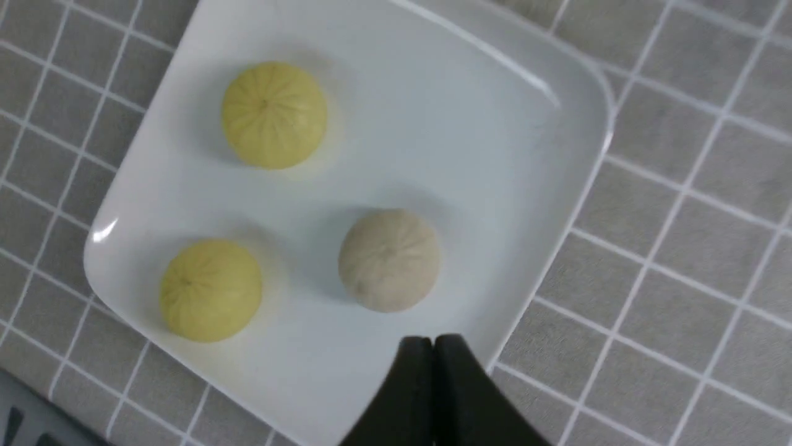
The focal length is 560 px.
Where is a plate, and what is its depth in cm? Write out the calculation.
Pixel: (468, 137)
Edge pixels: (152, 102), (532, 292)
Size in pixels = sqrt((532 - 152)^2 + (292 - 102)^2) = 425 px
Actual size: about 24.6 cm
Depth = focal length * actual size / size in pixels = 560 * 24.6 / 425 = 32.4 cm
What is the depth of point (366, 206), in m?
0.320
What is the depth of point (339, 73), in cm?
32.4
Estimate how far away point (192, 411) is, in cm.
34.3
